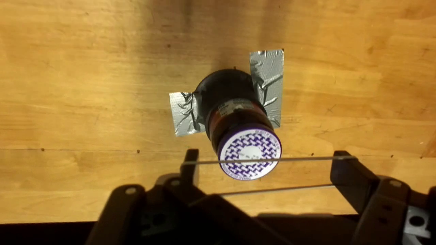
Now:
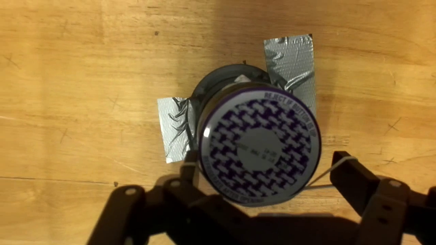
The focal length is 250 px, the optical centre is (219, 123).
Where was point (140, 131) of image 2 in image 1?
[156, 115]
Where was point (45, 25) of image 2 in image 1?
[76, 37]
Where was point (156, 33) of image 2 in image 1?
[168, 46]
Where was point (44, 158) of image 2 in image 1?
[82, 136]
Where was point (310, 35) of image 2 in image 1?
[283, 49]
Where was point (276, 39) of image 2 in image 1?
[258, 52]
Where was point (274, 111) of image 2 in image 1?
[260, 137]
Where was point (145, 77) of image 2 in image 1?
[160, 78]
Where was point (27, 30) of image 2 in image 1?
[61, 41]
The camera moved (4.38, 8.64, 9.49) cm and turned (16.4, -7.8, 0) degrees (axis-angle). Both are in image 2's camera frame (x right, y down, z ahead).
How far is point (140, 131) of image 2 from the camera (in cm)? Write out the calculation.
Same point in image 1: (156, 115)
Lens distortion: small
Corrected for the turn = (156, 115) rotated by (-16.4, 7.8, 0) degrees = (190, 187)
Shift in y = 187 − 131 = 56 px
Pixels from centre = 187 − 123 = 64 px
Depth = (focal length × move down − pixels from centre × move ahead) / shift = (250 × 8.64 − 64 × 9.49) / 56 = (2160 − 607.36) / 56 = 1552.64 / 56 = 27.7 cm
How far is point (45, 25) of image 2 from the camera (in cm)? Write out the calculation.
Same point in image 1: (76, 37)
Lens distortion: small
Corrected for the turn = (76, 37) rotated by (-16.4, 7.8, 0) degrees = (124, 115)
Shift in y = 115 − 25 = 90 px
Pixels from centre = 115 − 123 = -8 px
Depth = (focal length × move down − pixels from centre × move ahead) / shift = (250 × 8.64 − (-8) × 9.49) / 90 = (2160 − (-75.92)) / 90 = 2235.92 / 90 = 24.8 cm
